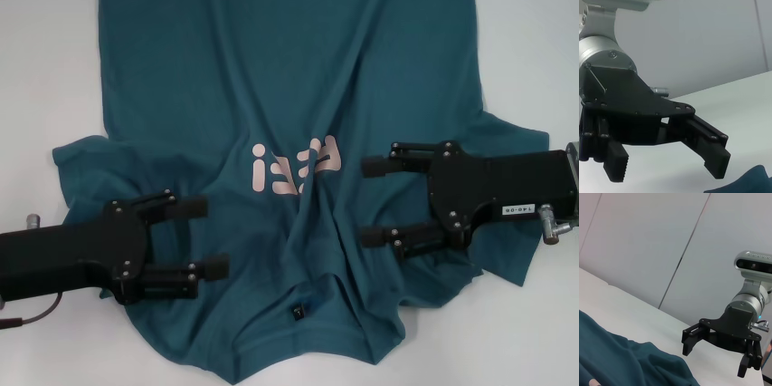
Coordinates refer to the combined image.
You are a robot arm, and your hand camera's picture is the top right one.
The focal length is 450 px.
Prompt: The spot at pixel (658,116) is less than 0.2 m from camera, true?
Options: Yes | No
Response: No

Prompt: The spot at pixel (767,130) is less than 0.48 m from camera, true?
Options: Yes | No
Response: No

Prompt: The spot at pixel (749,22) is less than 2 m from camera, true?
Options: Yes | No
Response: Yes

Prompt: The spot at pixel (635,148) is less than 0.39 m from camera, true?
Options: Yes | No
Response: No

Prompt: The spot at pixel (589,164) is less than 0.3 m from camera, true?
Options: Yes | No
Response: No

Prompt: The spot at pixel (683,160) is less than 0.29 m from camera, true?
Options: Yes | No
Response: No

